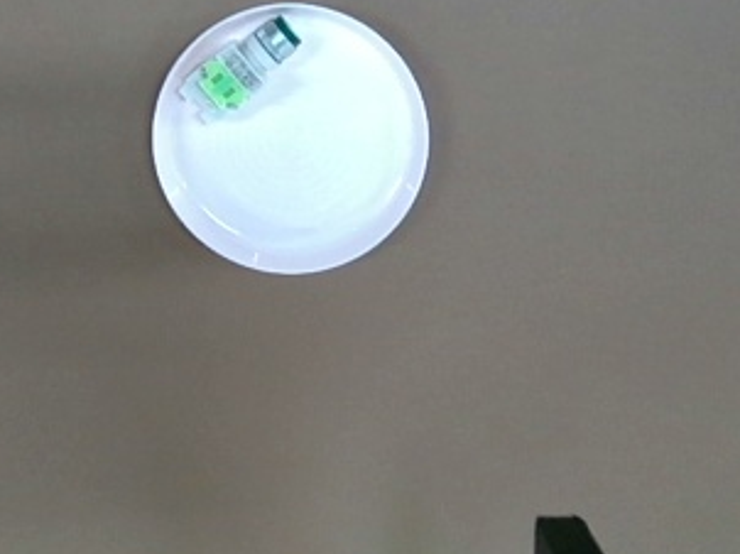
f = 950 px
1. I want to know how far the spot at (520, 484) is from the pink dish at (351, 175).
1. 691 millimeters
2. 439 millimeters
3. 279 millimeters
3.
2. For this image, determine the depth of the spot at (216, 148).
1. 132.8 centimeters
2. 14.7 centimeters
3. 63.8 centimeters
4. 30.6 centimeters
3.
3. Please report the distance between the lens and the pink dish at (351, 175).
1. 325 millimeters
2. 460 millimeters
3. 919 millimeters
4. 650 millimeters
4.
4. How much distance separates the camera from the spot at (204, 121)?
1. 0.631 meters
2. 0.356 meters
1.
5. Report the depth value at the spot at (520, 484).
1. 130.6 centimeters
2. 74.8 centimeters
2.
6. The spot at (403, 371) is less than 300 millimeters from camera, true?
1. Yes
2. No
2.
